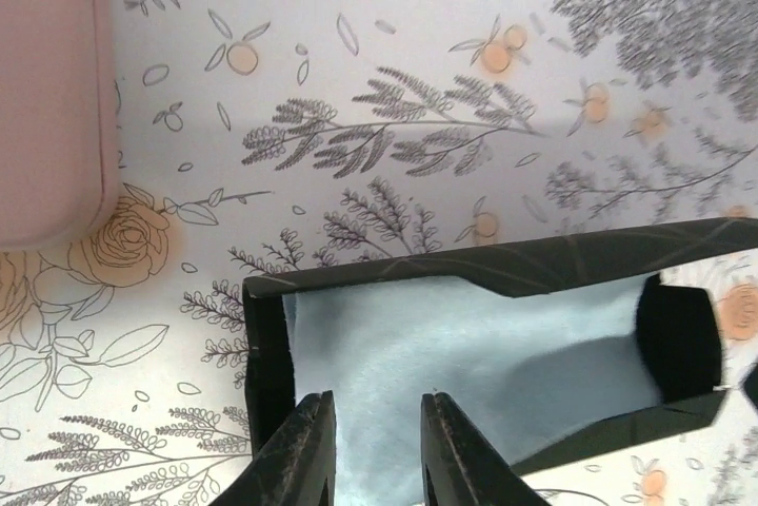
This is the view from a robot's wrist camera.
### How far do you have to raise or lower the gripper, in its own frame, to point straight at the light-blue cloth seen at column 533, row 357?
It's 2.7 cm down in the gripper's frame.

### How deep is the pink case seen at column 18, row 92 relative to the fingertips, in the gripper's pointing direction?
About 2.9 cm, forward only.

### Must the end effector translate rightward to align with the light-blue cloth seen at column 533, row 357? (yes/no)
yes

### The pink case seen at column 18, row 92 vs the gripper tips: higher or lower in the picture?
The pink case seen at column 18, row 92 is higher in the picture.

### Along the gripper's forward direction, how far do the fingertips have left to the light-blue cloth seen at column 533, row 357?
The light-blue cloth seen at column 533, row 357: 5.5 cm.

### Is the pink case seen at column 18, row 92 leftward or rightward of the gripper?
My answer: left.

